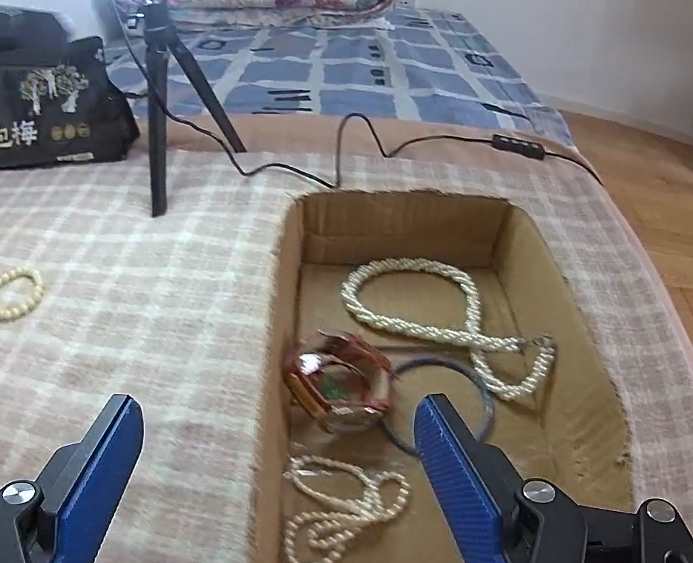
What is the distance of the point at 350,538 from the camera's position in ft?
0.64

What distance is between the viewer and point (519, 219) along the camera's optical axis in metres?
0.31

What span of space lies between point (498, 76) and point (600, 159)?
0.68 m

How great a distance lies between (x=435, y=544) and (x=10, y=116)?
58.3 cm

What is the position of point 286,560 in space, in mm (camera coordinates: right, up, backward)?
(-24, -132, -187)

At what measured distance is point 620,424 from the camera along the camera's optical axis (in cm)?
19.0

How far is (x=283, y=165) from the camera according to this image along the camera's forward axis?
1.431 ft

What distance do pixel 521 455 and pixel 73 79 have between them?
52.8cm

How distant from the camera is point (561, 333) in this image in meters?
0.25

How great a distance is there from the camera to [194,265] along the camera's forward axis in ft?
1.11

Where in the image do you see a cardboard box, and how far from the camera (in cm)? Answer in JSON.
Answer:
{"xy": [279, 306], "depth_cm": 24.6}

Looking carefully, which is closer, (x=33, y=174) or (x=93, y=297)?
(x=93, y=297)

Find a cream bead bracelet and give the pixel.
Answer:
[13, 292]

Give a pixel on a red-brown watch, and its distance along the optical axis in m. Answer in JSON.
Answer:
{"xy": [340, 380], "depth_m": 0.267}

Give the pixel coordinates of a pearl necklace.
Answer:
(405, 306)

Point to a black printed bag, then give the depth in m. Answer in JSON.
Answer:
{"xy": [44, 114], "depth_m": 0.410}

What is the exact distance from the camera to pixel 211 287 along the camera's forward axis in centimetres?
32.3

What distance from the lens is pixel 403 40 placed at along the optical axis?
93.9cm

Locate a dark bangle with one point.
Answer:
[479,396]

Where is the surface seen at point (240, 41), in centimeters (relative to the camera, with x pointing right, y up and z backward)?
(-21.2, 51.7, -86.8)

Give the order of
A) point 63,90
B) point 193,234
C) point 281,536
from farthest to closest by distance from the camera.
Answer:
1. point 63,90
2. point 193,234
3. point 281,536

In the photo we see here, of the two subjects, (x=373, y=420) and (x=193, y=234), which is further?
(x=193, y=234)

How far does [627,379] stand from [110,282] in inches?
15.41
